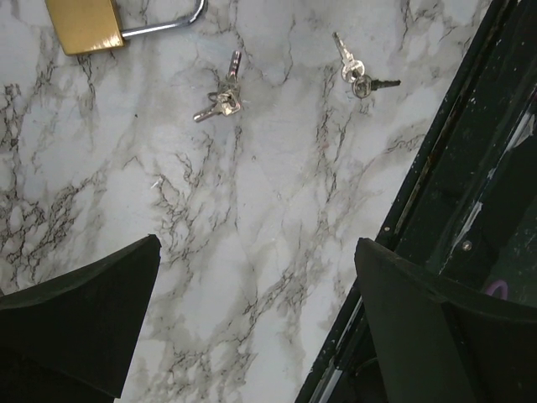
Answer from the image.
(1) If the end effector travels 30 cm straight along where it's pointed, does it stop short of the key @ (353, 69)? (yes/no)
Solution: No
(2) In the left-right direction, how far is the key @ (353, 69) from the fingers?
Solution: Right: 8.0 cm
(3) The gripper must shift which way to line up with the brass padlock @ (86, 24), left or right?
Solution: Left
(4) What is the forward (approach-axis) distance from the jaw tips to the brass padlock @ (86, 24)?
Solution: 17.6 cm
